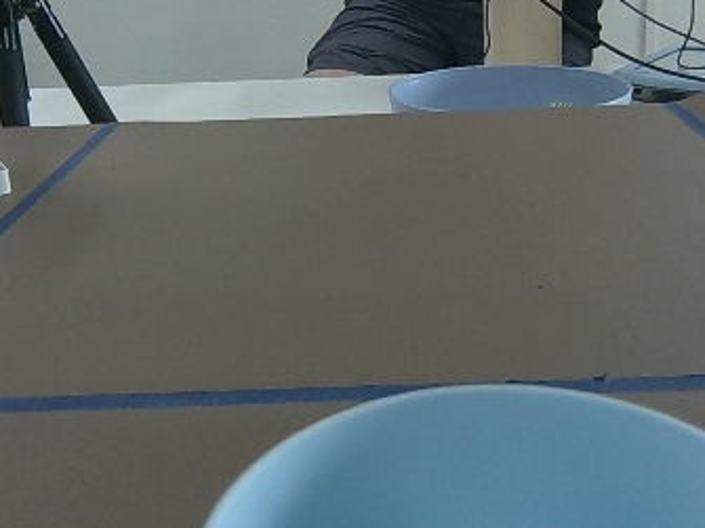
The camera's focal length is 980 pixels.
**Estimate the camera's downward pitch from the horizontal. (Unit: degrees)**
22

